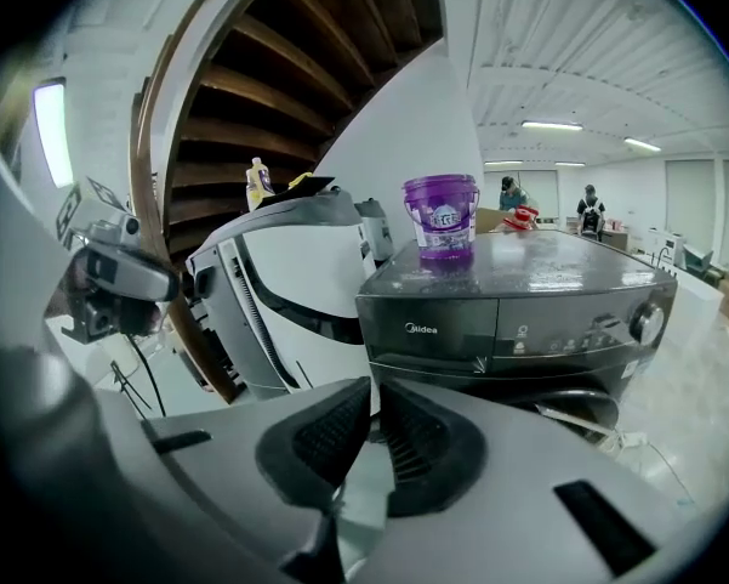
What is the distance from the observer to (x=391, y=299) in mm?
267

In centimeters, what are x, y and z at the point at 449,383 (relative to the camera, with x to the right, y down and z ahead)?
(14.3, 15.6, 27.2)

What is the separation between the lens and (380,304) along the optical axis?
0.281m

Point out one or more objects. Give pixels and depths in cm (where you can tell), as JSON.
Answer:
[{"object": "dark washing machine", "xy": [507, 321], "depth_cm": 19.6}, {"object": "hall", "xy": [588, 209]}, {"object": "purple bucket", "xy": [443, 221], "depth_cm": 34.9}]

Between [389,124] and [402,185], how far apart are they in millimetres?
569

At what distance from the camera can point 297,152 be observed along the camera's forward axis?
1284 mm

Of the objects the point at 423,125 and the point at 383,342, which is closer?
the point at 383,342

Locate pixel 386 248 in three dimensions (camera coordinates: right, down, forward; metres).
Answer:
(0.164, -0.332, 1.351)

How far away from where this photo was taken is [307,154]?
139.3cm

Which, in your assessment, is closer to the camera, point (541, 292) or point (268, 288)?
point (541, 292)

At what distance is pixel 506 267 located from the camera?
0.858 ft

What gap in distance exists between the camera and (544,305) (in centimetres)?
16.8

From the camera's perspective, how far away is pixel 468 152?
1214 millimetres

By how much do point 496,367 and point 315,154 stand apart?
2.022m

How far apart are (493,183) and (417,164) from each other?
456.1 centimetres

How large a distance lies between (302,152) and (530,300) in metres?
1.847

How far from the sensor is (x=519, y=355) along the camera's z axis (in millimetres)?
200

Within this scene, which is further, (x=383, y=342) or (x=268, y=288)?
(x=268, y=288)
